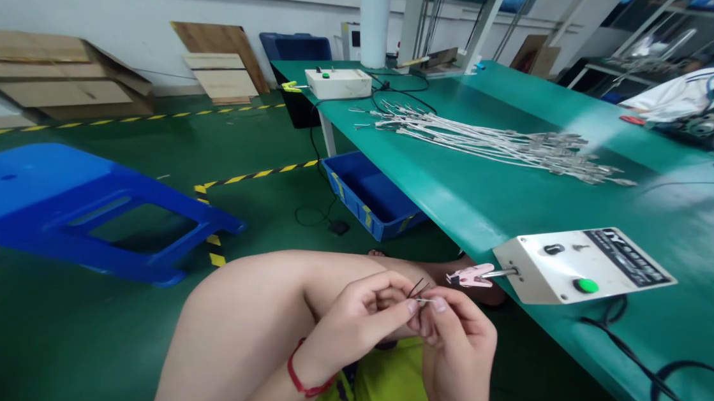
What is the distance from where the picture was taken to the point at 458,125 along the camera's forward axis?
1.523 feet

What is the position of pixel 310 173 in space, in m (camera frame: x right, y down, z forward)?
(-0.277, -0.228, 1.329)

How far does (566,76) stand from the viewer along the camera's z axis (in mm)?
1379

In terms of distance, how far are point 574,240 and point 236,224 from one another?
4.123 ft

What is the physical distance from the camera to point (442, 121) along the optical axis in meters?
0.472

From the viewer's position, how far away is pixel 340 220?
109.5 cm

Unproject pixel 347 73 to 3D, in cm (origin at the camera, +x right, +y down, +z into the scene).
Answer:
(-2.2, -45.2, 54.9)

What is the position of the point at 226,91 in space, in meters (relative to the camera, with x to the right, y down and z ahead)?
(-1.036, -1.182, 1.860)

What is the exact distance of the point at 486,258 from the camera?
9.72 inches

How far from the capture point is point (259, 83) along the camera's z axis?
1931 mm

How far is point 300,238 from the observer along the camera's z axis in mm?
1044

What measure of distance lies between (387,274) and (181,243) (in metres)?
0.999

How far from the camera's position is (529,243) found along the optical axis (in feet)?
0.660

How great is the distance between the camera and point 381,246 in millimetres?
1003

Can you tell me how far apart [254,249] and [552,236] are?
1114mm
